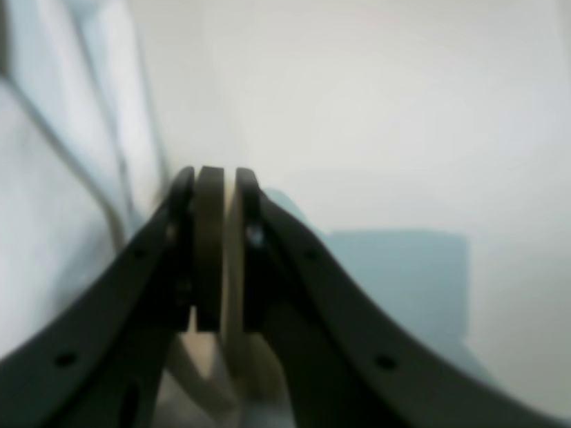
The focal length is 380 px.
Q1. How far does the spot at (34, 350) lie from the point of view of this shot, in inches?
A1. roughly 2.1 inches

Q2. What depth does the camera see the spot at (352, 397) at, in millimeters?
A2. roughly 59 millimeters

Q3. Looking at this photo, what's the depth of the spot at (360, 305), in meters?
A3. roughly 0.071 meters

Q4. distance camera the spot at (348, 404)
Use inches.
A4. roughly 2.4 inches

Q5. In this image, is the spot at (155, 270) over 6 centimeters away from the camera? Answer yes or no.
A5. yes

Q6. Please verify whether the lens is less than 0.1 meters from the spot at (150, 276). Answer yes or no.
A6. yes

